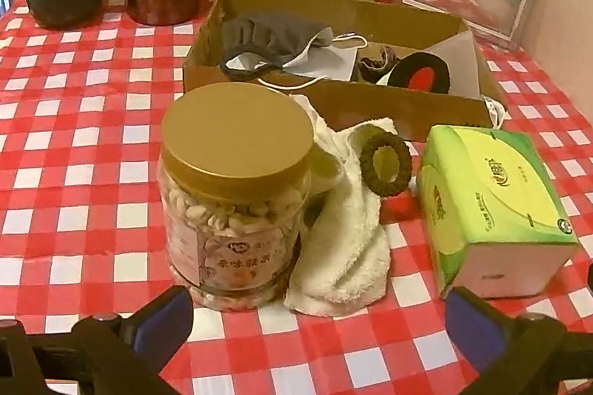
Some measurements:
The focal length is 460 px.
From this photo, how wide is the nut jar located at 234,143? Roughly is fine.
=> 0.09 m
